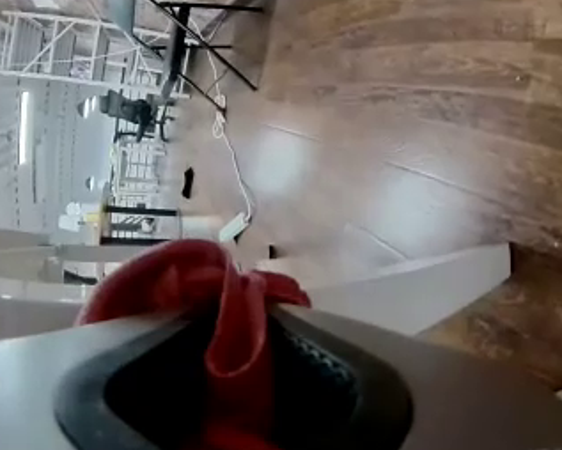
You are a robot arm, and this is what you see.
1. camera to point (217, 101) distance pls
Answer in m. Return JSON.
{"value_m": 1.55}
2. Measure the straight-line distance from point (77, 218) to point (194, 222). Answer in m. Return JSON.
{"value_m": 1.15}
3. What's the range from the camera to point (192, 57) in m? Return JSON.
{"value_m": 2.29}
